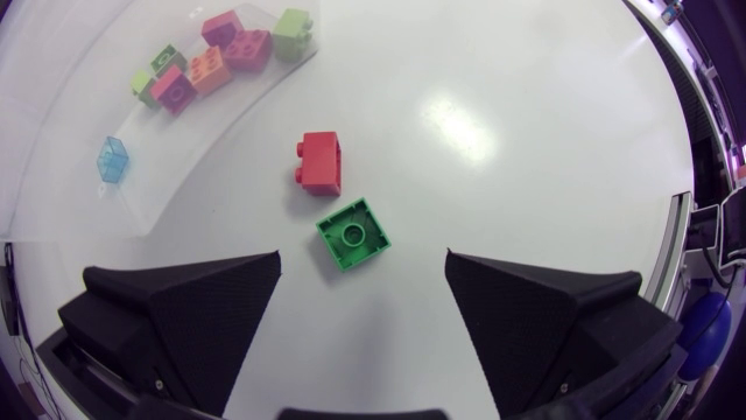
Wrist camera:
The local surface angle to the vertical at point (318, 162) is 90 degrees.
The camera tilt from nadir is 8 degrees.
